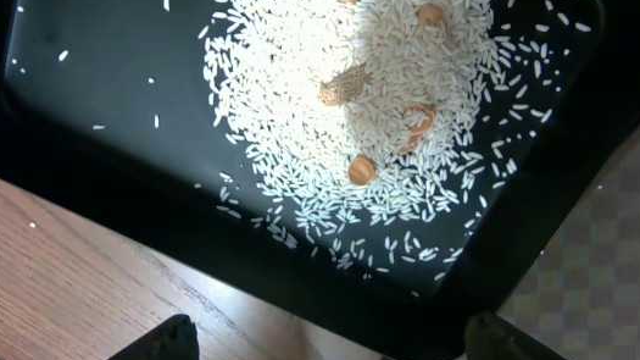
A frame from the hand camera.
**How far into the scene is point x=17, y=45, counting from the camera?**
about 19.7 cm

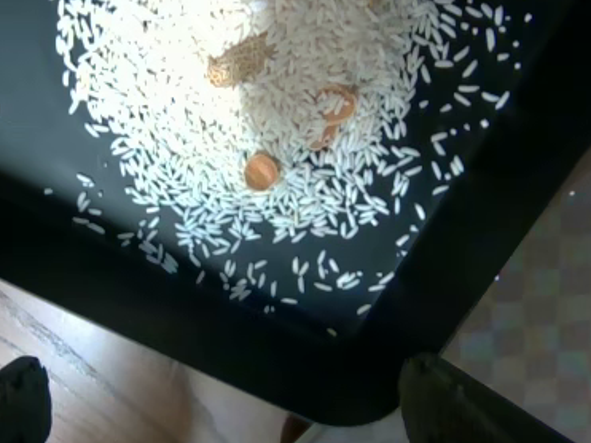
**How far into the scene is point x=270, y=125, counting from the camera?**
about 18.6 cm

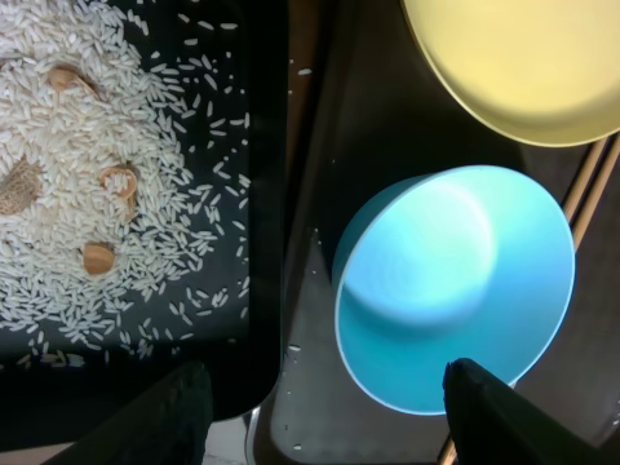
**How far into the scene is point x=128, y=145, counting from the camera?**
about 17.6 cm

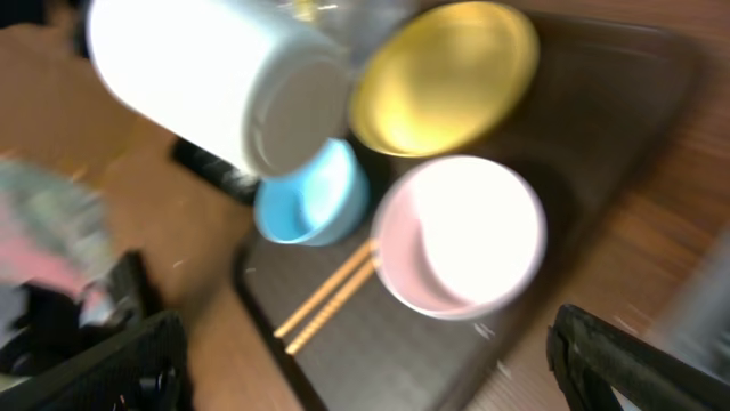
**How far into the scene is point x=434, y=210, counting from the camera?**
about 30.7 cm

